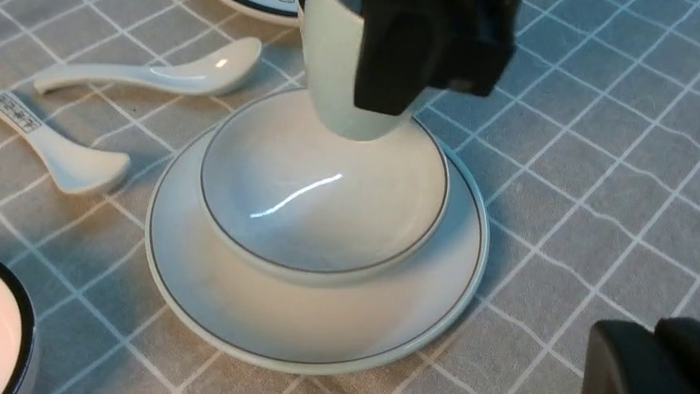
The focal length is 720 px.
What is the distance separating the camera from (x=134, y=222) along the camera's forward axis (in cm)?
39.9

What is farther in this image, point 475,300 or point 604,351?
point 475,300

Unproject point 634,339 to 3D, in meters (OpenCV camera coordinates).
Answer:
(0.042, 0.021, 0.105)

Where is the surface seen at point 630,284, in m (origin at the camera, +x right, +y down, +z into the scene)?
(0.154, 0.048, 0.393)

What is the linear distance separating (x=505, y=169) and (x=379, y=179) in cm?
8.7

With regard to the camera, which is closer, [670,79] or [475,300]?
[475,300]

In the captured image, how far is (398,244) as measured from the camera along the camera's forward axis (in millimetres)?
366

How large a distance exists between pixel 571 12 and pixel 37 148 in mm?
390

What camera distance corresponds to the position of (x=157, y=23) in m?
0.509

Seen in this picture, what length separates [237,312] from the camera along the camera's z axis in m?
0.358

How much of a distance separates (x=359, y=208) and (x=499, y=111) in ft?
0.447

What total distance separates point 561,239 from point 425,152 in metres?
0.098

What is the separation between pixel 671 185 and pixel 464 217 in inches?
5.68

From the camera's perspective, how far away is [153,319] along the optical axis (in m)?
0.363

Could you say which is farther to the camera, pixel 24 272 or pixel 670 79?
pixel 670 79

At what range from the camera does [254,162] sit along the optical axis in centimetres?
39.5

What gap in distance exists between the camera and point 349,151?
0.418 m

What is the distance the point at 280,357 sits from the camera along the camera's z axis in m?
0.337

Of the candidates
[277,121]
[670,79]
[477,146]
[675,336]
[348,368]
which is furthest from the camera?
[670,79]

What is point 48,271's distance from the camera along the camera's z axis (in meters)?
0.376

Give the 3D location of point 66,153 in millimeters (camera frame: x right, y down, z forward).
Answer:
(-163, -25, 420)

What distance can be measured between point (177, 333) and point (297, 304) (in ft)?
0.198

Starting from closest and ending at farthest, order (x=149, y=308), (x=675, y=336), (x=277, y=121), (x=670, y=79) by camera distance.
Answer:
1. (x=675, y=336)
2. (x=149, y=308)
3. (x=277, y=121)
4. (x=670, y=79)
